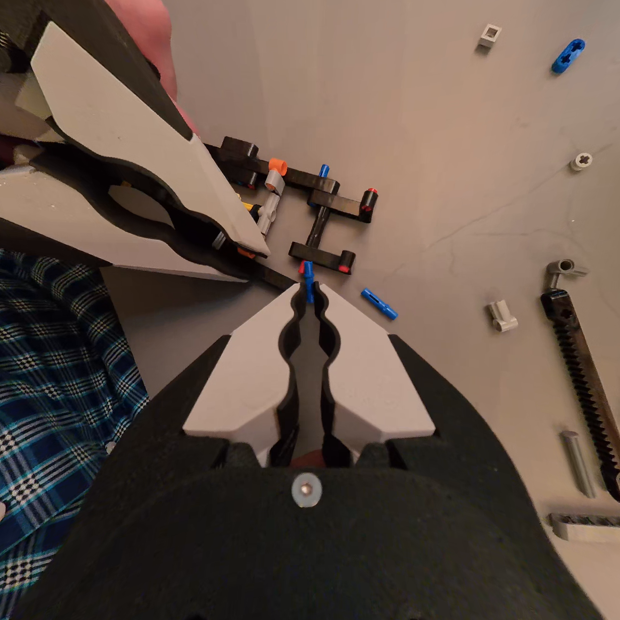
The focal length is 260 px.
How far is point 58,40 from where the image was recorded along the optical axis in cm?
7.3

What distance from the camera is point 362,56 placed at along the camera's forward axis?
157 millimetres

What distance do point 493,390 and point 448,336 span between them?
0.04 m

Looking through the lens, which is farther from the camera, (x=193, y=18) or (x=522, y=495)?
(x=193, y=18)

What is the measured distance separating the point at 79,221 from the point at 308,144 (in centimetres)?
12.7

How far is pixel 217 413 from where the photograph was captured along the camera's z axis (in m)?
0.07

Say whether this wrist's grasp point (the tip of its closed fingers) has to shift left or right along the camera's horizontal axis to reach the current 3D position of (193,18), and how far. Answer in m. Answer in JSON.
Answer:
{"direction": "left", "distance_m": 0.079}

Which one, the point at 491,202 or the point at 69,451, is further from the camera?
the point at 491,202

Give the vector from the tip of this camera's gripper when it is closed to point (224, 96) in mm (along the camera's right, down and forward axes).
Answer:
(-57, -126, 19)

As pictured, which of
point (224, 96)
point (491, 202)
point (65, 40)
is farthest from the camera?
point (224, 96)

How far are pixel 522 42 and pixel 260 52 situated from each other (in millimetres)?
152

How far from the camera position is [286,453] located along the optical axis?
0.15 m

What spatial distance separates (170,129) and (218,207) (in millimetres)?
31

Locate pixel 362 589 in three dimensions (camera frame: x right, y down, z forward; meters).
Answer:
(0.008, 0.041, 0.038)

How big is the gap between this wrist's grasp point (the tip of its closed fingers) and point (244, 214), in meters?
0.05

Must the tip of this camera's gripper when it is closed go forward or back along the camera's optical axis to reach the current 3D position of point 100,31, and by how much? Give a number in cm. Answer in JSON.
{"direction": "back", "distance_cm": 7.8}

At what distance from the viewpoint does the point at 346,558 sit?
0.04 m

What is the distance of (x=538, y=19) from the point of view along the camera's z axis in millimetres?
141

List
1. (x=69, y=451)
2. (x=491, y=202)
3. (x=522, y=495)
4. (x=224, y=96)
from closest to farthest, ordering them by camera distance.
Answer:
(x=522, y=495)
(x=69, y=451)
(x=491, y=202)
(x=224, y=96)

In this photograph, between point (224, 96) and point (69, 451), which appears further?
point (224, 96)

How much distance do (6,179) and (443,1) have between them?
0.762 feet

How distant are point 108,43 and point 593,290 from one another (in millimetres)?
223

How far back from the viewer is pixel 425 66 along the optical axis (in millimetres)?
151

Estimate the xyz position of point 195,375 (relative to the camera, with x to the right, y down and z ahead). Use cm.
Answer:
(-3.4, 2.0, 7.8)

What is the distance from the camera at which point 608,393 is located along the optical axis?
0.427ft

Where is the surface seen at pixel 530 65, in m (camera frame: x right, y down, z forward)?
(0.120, -0.133, 0.141)

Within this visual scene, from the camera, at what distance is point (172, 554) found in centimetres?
4.2
